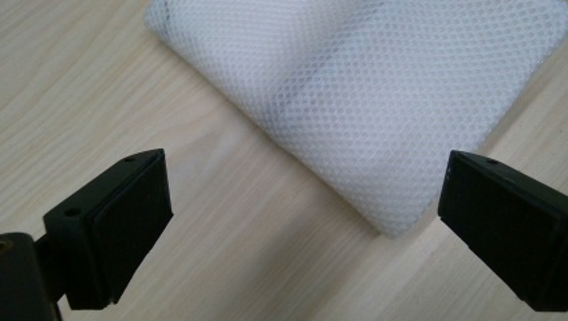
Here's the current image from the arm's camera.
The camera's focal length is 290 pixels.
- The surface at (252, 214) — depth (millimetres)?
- 163 mm.
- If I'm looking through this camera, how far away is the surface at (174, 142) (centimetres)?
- 17.5 cm.
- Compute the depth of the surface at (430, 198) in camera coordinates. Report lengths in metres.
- 0.145 m.
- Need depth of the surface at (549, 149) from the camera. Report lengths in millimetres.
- 164 mm.
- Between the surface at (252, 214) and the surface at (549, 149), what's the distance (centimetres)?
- 17.2 cm.
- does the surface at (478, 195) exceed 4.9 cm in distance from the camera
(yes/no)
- Yes.
